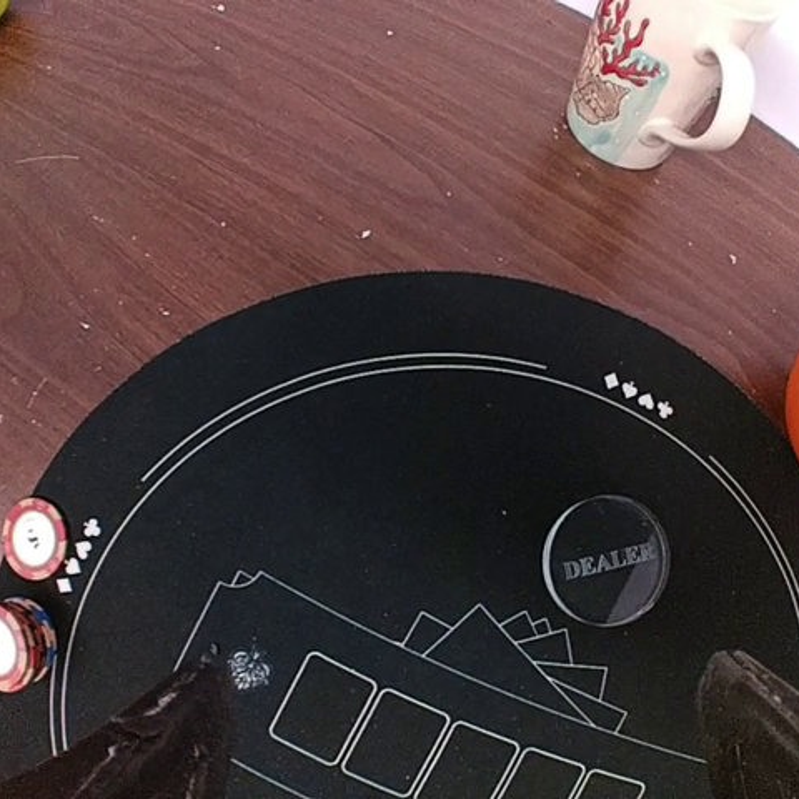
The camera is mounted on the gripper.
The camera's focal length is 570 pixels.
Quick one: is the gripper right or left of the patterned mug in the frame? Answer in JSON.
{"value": "left"}
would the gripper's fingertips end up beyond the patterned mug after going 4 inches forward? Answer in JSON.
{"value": false}
